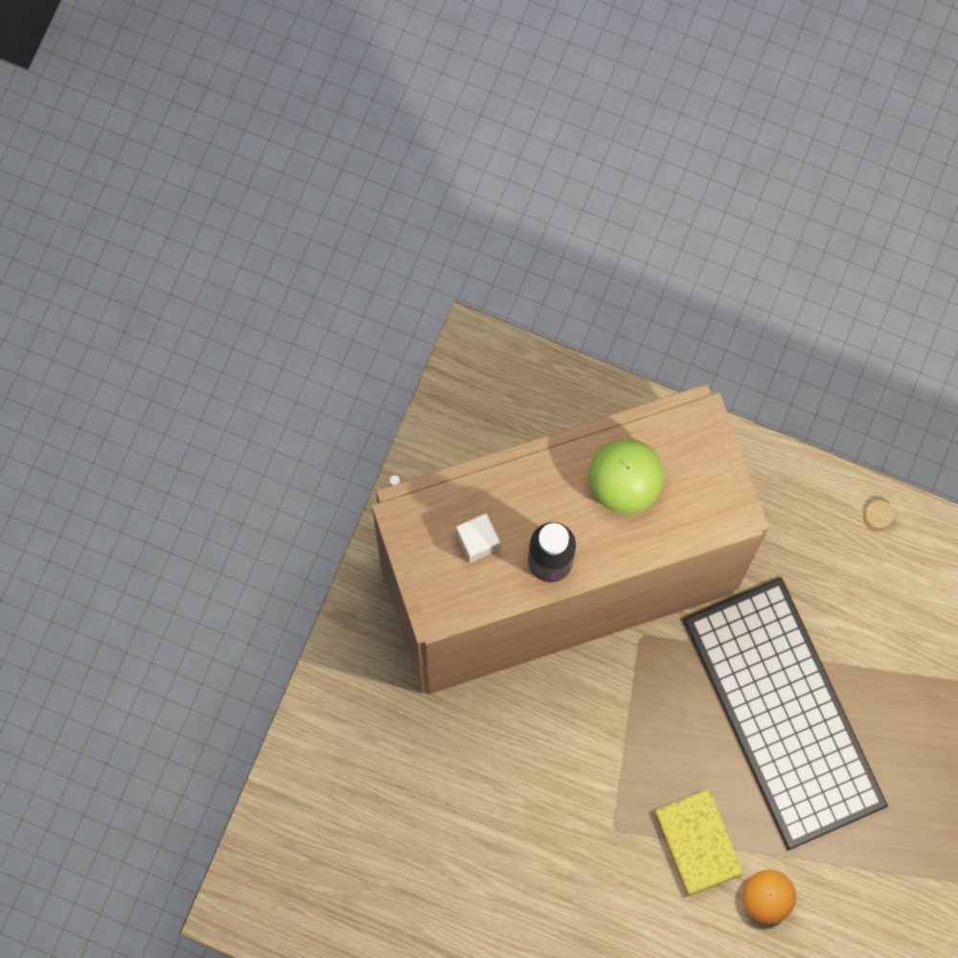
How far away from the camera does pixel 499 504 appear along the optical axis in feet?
10.67

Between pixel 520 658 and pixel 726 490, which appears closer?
pixel 726 490

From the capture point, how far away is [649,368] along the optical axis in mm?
4439

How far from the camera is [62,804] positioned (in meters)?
4.29

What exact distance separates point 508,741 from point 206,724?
865 millimetres

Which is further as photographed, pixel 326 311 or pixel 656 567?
pixel 326 311

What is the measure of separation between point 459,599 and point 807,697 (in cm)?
54.6

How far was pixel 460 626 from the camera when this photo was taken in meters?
3.22

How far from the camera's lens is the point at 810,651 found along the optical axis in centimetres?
357.9

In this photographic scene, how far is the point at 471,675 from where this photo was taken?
11.648ft

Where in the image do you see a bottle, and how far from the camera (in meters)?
[551, 552], 3.120 meters

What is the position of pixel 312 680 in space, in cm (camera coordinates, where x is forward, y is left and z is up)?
(358.5, 19.9, -24.2)

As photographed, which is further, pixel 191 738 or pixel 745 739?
pixel 191 738

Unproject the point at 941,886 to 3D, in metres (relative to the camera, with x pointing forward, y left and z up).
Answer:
(3.536, -0.546, -0.482)

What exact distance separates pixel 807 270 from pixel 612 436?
1279 mm

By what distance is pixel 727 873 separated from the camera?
3.51 meters

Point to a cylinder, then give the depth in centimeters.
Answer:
[878,515], 360.5 centimeters

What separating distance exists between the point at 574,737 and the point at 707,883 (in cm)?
23.5

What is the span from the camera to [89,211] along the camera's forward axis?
448.6 centimetres
